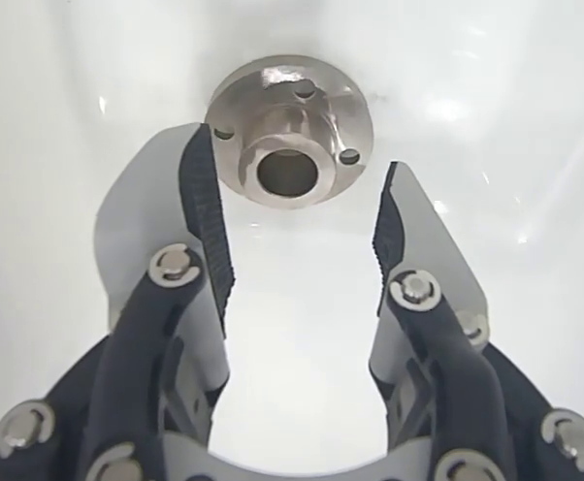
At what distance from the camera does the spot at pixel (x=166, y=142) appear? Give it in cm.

Around 11.3 centimetres.

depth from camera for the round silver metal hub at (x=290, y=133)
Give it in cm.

Somewhere near 13.0 centimetres.

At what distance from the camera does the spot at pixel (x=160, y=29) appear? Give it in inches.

The spot at pixel (x=160, y=29) sits about 5.1 inches away.

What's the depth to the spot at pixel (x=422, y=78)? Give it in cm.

Roughly 14.1 centimetres from the viewpoint.

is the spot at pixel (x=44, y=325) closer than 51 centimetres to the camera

Yes.

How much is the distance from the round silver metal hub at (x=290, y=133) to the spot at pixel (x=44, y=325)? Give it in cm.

Close to 18.0 centimetres.

